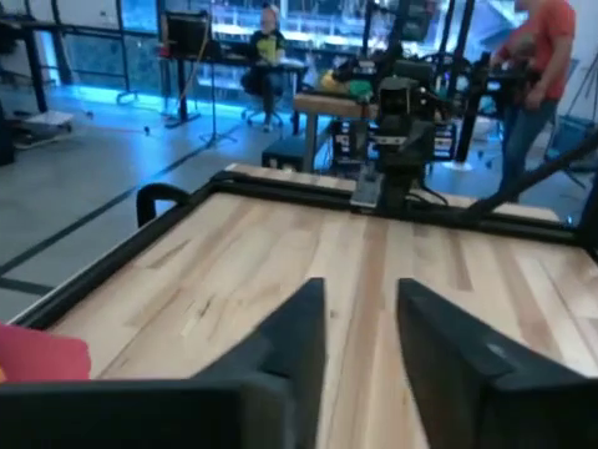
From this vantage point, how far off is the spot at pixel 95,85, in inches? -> ~178.4 in
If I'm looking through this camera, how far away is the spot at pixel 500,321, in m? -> ~0.509 m
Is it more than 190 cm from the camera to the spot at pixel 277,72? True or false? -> true
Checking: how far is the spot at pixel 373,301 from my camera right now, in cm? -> ~53.4 cm
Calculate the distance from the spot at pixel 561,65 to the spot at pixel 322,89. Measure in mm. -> ~1410 mm
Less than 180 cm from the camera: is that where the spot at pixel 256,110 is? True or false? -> false
